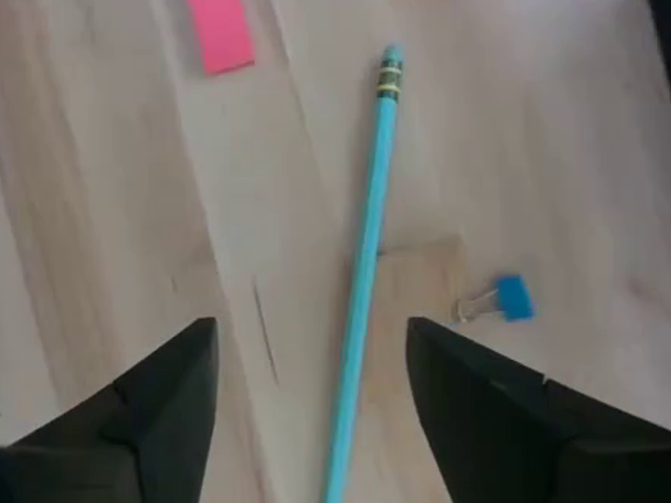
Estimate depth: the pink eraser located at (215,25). Close to 8in.
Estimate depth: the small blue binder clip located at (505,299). Estimated at 7in.
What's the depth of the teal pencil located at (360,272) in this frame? Roughly 7in from the viewpoint.
